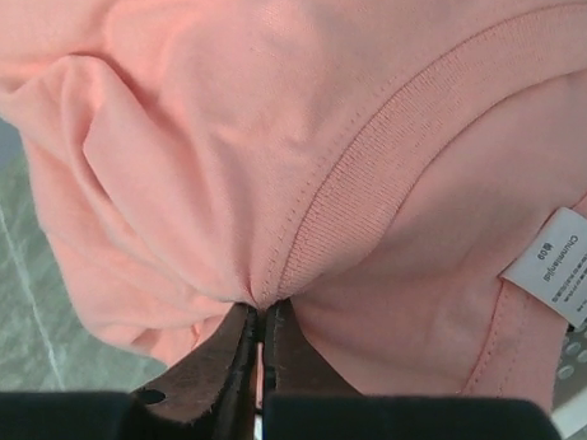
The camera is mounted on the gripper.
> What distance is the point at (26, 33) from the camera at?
~177 millimeters
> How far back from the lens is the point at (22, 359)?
~373 millimeters
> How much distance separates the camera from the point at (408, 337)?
~139 millimeters
